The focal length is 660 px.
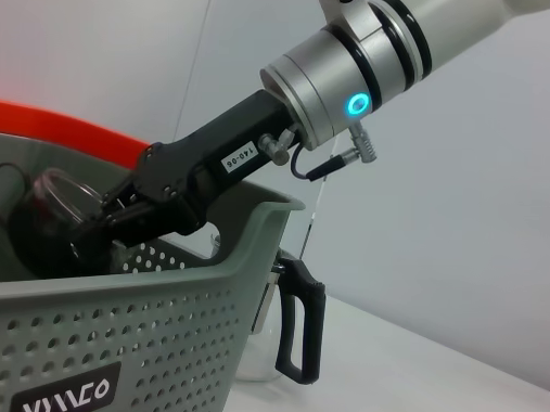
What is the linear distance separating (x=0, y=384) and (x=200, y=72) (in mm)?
495

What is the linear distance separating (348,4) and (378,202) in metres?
0.628

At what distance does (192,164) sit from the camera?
0.400m

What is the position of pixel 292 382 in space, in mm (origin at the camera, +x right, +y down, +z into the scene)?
(17, 173, 646)

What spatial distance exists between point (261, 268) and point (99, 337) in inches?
5.10

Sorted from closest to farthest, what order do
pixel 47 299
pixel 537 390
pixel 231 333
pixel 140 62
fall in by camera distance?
pixel 47 299 < pixel 231 333 < pixel 140 62 < pixel 537 390

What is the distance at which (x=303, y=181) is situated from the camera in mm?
1002

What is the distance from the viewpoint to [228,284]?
36.0cm

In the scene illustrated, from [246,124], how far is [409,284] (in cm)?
63.6

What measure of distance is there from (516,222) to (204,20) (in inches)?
20.22

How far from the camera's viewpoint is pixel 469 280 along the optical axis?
3.087ft

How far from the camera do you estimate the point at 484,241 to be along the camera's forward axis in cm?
93.5

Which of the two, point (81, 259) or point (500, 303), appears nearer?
point (81, 259)

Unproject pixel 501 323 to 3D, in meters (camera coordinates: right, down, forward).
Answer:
(0.309, 0.161, 0.921)

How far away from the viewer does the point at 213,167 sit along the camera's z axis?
1.319 ft

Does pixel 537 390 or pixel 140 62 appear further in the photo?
pixel 537 390

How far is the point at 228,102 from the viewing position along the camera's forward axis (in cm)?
75.2

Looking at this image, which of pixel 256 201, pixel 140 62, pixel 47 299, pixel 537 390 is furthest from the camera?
pixel 537 390

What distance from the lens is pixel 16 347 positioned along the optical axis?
243mm

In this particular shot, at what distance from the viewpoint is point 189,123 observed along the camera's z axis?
702 mm

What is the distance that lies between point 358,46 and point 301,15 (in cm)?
45.6

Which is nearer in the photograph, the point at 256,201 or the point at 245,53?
the point at 256,201

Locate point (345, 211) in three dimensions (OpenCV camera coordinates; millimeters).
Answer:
(108, 9, 1020)
